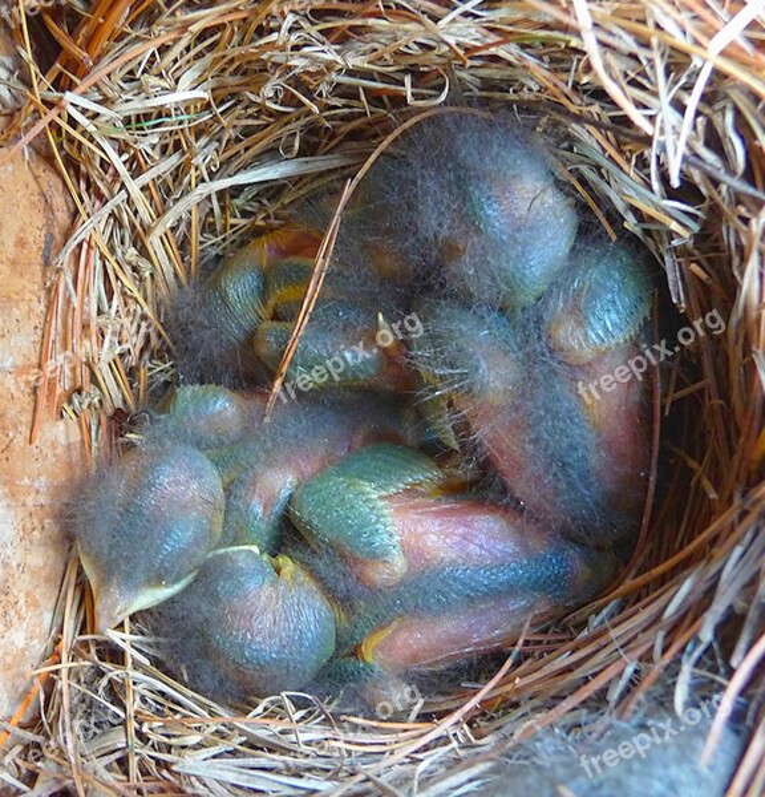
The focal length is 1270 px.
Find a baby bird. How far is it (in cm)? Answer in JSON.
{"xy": [429, 563], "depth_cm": 15.6}
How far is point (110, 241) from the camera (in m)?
0.160
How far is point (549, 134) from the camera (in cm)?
15.3
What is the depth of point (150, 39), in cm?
14.9
